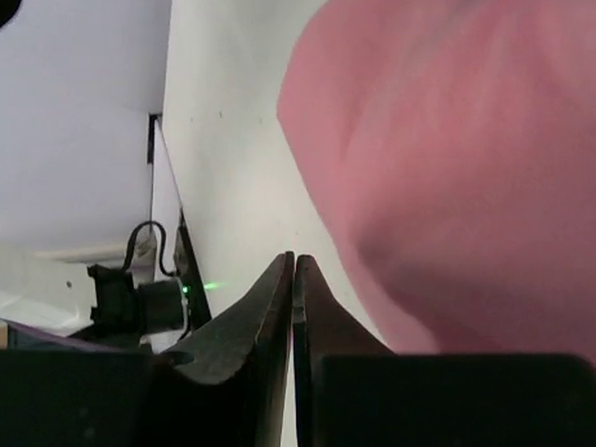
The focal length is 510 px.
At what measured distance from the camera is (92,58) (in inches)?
27.29

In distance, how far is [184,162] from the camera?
62.1 centimetres

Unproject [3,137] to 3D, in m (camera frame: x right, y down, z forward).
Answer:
(-0.425, -0.125, 0.733)

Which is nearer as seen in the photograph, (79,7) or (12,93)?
(79,7)

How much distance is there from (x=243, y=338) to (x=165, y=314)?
52.7 cm

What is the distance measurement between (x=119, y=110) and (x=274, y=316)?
74.5 cm

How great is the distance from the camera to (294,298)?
0.115 m

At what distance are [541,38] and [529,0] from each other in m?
0.011

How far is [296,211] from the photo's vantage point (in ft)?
1.049

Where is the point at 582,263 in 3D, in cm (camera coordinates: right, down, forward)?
(6.9, 1.0, 12.0)

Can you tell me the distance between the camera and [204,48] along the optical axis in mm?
501

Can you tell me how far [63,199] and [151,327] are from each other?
0.387 meters

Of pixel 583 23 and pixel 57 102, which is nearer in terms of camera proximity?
pixel 583 23

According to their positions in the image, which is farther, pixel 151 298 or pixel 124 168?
pixel 124 168

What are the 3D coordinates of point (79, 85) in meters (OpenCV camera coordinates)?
(-0.310, -0.196, 0.716)

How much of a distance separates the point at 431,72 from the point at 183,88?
0.492 m

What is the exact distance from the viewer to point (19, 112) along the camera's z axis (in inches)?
28.15

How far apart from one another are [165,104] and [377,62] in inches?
23.35

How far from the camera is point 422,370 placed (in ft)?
0.113

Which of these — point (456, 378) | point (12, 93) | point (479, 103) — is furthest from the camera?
point (12, 93)

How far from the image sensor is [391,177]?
17.3cm

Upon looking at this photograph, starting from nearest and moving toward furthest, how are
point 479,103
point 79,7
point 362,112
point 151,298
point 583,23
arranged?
point 583,23 → point 479,103 → point 362,112 → point 151,298 → point 79,7

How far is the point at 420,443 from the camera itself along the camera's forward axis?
3.1cm
